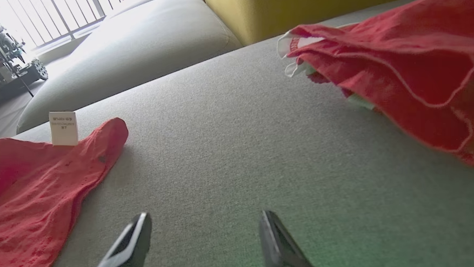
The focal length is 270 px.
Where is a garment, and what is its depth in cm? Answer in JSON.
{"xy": [441, 60], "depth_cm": 11.2}
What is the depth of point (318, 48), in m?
0.169
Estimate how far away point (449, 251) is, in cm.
10.2
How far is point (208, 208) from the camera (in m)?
0.154
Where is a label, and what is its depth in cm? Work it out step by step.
Pixel: (61, 118)
Opposite edges: (63, 111), (63, 144)
Size in the image = 144 - 111 = 33 px
Real size ~ 3.0 cm
Depth = focal length * real size / size in the image = 270 * 3.0 / 33 = 24.5 cm
